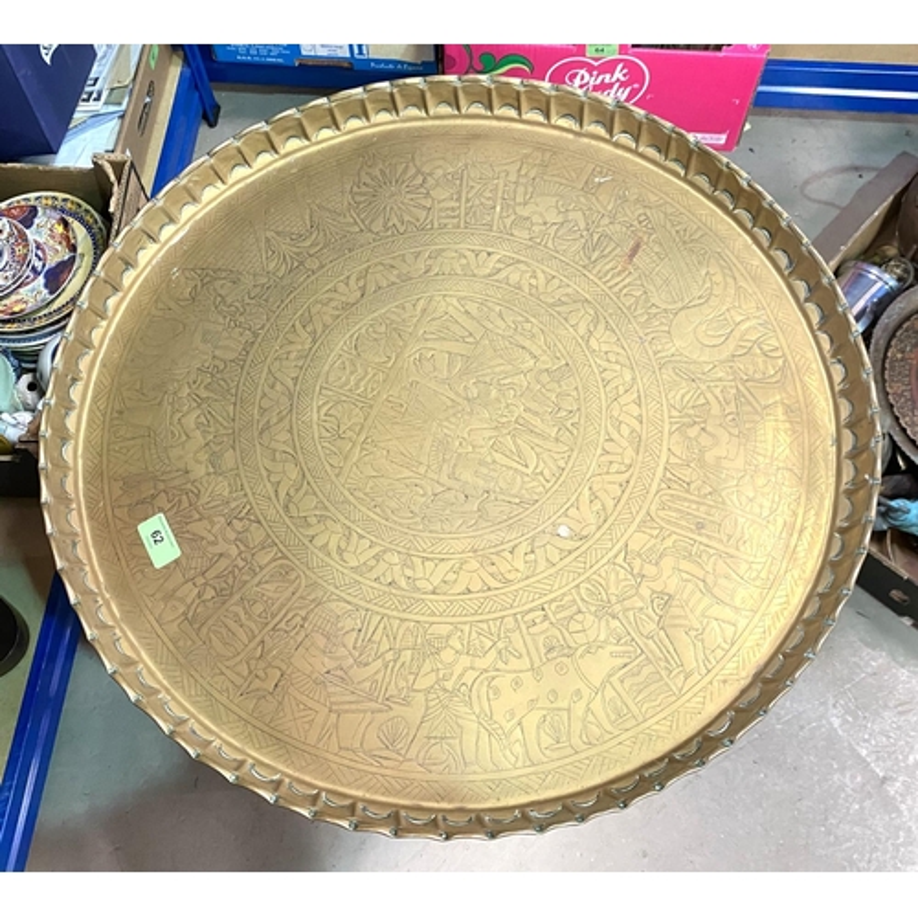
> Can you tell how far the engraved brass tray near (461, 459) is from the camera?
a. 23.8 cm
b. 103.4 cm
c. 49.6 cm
b.
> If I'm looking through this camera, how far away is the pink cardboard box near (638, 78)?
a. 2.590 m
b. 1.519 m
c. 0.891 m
b.
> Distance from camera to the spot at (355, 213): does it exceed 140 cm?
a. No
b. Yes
a.
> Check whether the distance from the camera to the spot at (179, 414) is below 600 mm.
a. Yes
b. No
b.
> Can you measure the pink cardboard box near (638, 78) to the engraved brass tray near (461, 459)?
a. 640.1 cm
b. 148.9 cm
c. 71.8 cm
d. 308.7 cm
c.
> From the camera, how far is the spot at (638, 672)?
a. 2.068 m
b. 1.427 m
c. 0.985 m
c.
